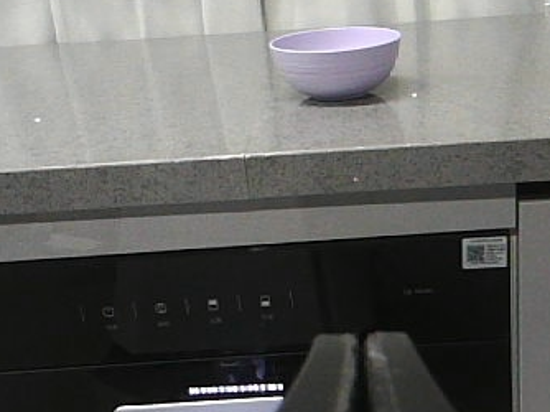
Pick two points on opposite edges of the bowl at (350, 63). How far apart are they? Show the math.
Physical size ≈ 11.6 cm
Edges: (275, 63), (394, 63)
Size in the image = 394 − 275 = 119 px
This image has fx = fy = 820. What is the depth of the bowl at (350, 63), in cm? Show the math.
Distance = focal length × physical size ÷ size in the image = 820 × 11.6 ÷ 119 = 79.9 cm
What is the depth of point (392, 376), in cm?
10.2
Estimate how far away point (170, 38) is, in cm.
128.0
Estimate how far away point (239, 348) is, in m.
0.764
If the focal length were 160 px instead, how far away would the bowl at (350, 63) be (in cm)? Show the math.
Distance = focal length × physical size ÷ size in the image = 160 × 11.6 ÷ 119 = 15.6 cm
